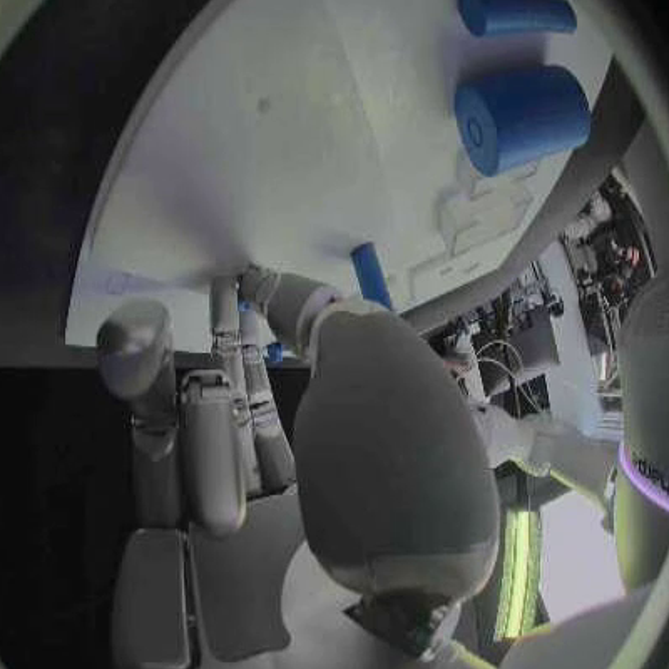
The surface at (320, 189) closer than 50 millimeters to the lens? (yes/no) no
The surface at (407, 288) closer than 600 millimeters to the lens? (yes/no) yes
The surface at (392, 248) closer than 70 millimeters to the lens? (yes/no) no
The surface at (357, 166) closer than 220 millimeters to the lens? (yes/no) yes
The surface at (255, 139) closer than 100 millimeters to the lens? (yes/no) yes
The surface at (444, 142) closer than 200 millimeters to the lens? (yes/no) yes
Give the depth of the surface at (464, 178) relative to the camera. 117 millimeters
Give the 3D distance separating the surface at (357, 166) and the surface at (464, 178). 74 millimeters
